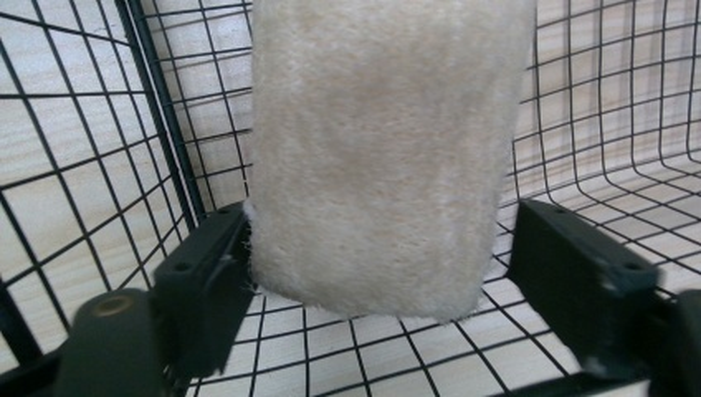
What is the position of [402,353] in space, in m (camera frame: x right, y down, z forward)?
(0.024, 0.071, 0.164)

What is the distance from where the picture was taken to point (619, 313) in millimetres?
64

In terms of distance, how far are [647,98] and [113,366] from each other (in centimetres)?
19.4

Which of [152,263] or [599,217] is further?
[599,217]

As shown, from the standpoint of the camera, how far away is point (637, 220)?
162 millimetres

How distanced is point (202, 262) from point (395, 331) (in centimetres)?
11.4

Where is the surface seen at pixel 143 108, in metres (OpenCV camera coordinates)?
(-0.070, -0.031, 0.120)

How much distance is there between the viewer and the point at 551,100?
140mm

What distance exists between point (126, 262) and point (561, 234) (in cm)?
14.1

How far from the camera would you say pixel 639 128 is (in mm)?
149

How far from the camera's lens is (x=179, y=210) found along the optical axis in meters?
0.130

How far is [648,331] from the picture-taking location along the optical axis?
64mm

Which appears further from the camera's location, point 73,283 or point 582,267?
point 73,283

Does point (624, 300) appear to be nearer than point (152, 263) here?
Yes

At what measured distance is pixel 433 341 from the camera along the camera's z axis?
0.165 metres

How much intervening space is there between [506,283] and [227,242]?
13.0cm

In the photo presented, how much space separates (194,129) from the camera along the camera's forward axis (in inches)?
4.83

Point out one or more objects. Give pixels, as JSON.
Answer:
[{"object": "cream fuzzy cylinder", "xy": [384, 156]}]
